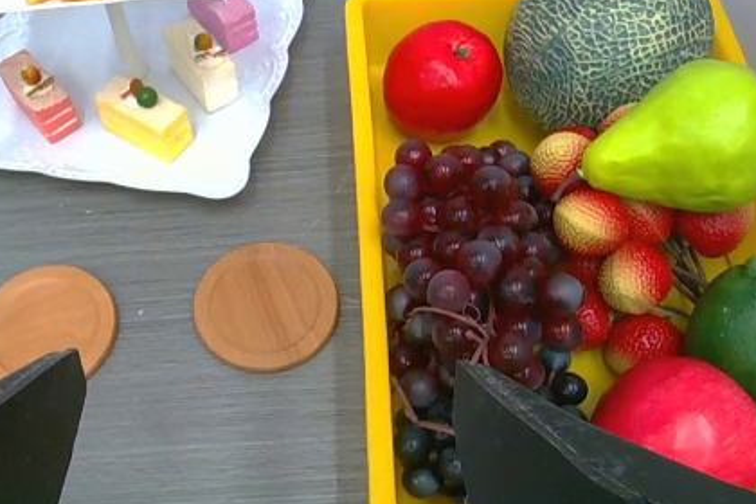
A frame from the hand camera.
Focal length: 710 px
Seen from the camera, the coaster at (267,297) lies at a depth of 0.437 meters.
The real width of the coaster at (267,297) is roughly 0.087 meters.
